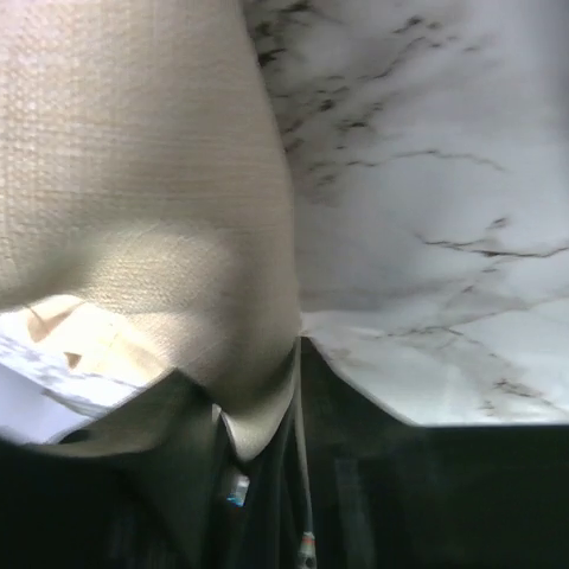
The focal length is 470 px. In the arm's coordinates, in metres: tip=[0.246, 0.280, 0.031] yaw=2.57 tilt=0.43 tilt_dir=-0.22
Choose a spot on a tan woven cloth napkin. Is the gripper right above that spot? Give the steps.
Tan woven cloth napkin: at (93, 178)
Where the gripper would land: (257, 348)
Error right in the image ≈ -0.017 m
Error up in the image ≈ 0.084 m
Image right, in the arm's axes = (cos(yaw), sin(yaw)) = (cos(2.57), sin(2.57)) = (-0.841, 0.541)
Image up, in the arm's axes = (-sin(yaw), cos(yaw)) = (-0.541, -0.841)
Move = error right × image right + error up × image up = -0.017 × (-0.841, 0.541) + 0.084 × (-0.541, -0.841) = (-0.031, -0.080) m
New position = tip + move = (0.246, 0.280) + (-0.031, -0.080) = (0.215, 0.200) m
Length of the move = √((-0.031)² + (-0.080)²) = 0.086 m
Lined up (within 0.02 m)? 0.086 ≥ 0.02, so no
